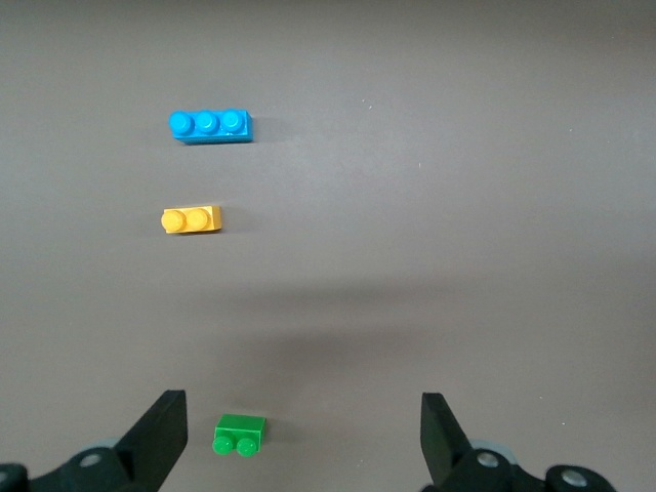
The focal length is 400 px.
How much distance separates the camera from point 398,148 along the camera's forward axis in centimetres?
53.8

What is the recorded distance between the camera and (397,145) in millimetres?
537

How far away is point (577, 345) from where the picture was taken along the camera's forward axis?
56.6 centimetres

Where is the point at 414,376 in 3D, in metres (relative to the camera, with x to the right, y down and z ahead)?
(0.120, 0.181, 0.568)

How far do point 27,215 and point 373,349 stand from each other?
0.514m

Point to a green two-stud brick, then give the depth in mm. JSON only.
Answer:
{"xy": [240, 435], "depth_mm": 533}

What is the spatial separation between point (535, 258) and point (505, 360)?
0.151m

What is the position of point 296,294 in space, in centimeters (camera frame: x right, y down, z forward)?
(-4.8, 6.2, 55.5)

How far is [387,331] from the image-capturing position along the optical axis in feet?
1.842

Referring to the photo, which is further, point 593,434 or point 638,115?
point 593,434

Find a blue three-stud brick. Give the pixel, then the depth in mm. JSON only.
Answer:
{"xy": [210, 125], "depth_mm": 484}

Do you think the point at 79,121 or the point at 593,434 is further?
the point at 593,434

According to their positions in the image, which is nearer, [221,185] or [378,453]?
[221,185]

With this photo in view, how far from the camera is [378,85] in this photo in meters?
0.530

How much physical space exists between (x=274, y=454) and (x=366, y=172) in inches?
16.82

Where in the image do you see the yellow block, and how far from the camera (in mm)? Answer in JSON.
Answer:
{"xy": [192, 219], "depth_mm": 496}

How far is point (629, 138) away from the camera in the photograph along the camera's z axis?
0.539 meters

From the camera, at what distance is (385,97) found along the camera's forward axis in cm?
53.1

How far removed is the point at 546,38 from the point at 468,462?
0.595m

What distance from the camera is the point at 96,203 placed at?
541 millimetres
